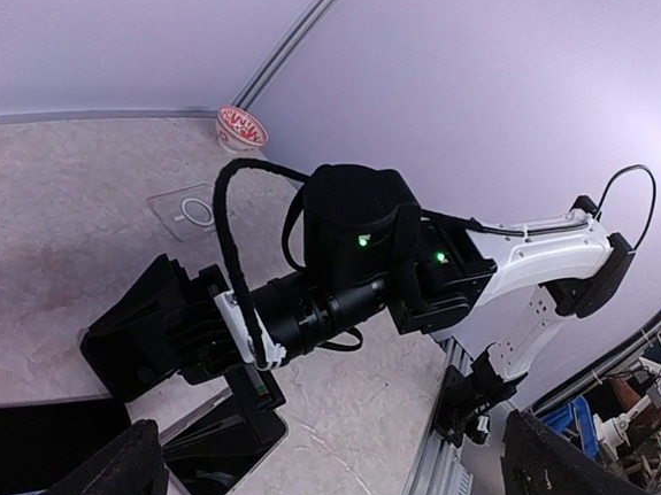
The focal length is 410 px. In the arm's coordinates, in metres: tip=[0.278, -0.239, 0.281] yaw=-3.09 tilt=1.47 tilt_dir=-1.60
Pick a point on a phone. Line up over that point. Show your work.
Phone: at (25, 448)
Where the gripper would land: below the picture
Error right in the picture ≈ -0.085 m
Error up in the picture ≈ 0.049 m
Picture right, in the arm's axes = (cos(yaw), sin(yaw)) = (cos(-3.09), sin(-3.09)) = (-0.999, -0.052)
Picture up, in the arm's axes = (-sin(yaw), cos(yaw)) = (0.052, -0.999)
Move = error right · picture right + error up · picture up = -0.085 · (-0.999, -0.052) + 0.049 · (0.052, -0.999) = (0.087, -0.045) m
New position = tip + move = (0.278, -0.239) + (0.087, -0.045) = (0.365, -0.284) m
Distance to move = √(0.087² + (-0.045)²) = 0.098 m
Already lined up (within 0.02 m)? 0.098 ≥ 0.02, so no
